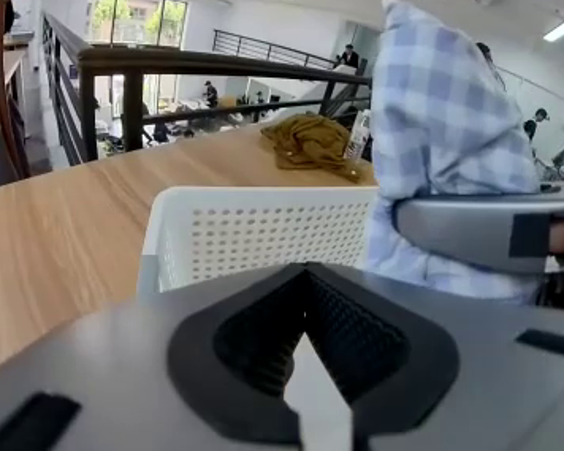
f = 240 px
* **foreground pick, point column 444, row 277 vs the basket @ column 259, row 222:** Point column 444, row 277
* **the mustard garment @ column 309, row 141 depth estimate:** 30.3 in
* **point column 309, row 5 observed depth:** 165.6 in
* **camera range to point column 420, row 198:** 5.1 in
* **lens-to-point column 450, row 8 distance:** 112.7 in
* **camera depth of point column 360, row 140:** 30.8 in
